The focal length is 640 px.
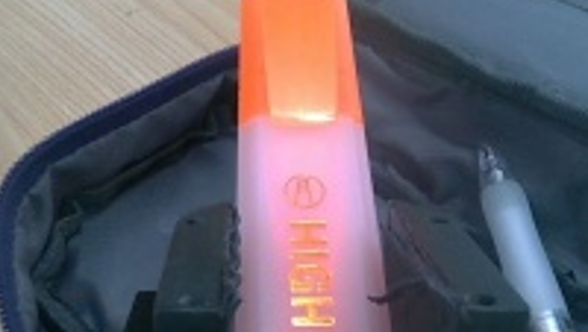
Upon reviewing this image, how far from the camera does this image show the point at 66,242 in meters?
0.17

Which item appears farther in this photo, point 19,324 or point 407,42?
point 407,42

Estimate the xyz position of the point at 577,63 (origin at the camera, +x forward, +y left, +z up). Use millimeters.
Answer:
(194, -82, 30)

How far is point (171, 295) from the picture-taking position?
0.236 ft

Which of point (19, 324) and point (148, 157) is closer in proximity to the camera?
point (19, 324)

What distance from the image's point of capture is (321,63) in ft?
0.36

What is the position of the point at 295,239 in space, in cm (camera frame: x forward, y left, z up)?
(8.7, 0.0, -1.0)

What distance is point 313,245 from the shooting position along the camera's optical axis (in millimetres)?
87

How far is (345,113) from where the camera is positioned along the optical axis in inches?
3.99

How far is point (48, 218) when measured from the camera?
166 millimetres

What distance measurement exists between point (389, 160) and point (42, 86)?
13.6 cm

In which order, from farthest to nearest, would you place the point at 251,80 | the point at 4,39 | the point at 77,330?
the point at 4,39, the point at 77,330, the point at 251,80

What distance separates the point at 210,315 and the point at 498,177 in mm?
125

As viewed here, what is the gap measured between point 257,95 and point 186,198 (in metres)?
0.10

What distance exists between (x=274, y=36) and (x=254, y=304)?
0.05 metres

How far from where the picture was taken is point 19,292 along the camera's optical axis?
5.49 inches

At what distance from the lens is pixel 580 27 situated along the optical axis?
8.70 inches
